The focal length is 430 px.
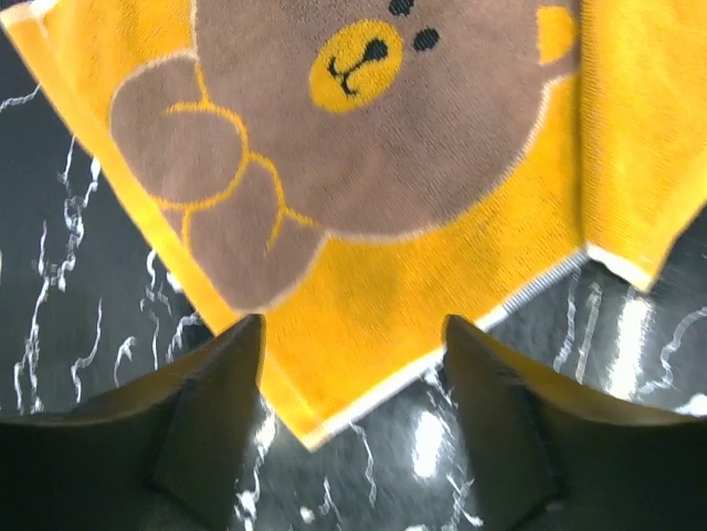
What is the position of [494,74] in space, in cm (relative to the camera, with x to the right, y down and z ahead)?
(5.9, -8.4, 18.5)

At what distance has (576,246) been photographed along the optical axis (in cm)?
18.7

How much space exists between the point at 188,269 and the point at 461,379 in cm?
14.4

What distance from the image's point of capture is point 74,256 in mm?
218

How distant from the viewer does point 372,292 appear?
199 millimetres

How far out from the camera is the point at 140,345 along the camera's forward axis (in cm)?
21.9

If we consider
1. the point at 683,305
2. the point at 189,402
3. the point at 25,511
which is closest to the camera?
the point at 25,511

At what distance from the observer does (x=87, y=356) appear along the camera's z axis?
223 millimetres

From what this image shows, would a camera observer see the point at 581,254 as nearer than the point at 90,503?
No

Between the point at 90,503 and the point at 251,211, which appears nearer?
the point at 90,503

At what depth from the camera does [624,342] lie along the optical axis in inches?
7.52

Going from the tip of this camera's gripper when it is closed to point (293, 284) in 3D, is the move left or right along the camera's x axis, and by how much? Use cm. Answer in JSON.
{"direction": "left", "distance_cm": 2.9}

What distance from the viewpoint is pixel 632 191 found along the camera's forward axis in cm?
17.0

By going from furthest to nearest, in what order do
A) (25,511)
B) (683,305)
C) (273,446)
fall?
(273,446) > (683,305) > (25,511)

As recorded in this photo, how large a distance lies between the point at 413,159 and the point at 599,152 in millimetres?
75

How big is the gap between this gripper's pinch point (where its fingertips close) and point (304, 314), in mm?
59

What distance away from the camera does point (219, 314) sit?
0.210 metres

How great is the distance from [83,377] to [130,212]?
9.2 cm

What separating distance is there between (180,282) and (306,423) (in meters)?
0.092

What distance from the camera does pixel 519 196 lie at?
18.8 cm

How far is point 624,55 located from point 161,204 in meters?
0.208

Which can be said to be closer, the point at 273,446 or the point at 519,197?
the point at 519,197

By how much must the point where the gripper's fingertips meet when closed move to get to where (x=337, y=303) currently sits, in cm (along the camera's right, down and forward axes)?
(-0.8, -0.4, 5.2)

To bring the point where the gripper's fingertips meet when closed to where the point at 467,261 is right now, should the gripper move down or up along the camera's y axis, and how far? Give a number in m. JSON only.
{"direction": "up", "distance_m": 0.023}

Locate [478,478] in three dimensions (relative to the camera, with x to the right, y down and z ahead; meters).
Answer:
(0.031, 0.054, 0.111)

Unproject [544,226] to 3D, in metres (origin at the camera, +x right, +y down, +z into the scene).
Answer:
(0.081, -0.019, 0.188)
